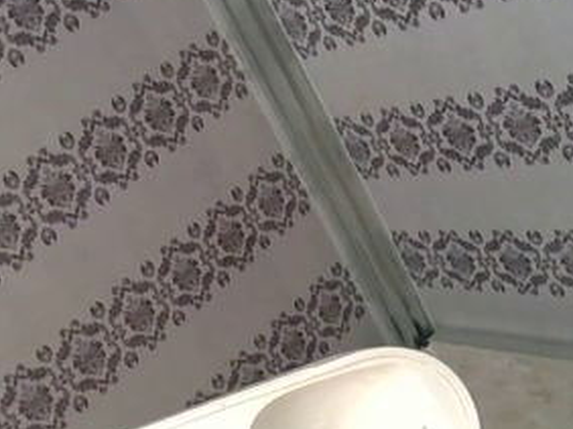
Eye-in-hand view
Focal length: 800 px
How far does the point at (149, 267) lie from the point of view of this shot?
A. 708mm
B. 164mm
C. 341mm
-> A
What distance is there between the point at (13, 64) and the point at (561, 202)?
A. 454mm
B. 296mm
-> A
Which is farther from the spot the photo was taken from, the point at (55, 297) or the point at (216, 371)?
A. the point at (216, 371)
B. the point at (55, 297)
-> A
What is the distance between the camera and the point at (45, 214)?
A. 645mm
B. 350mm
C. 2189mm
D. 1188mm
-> A
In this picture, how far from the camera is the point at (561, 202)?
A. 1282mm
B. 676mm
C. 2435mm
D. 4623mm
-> B
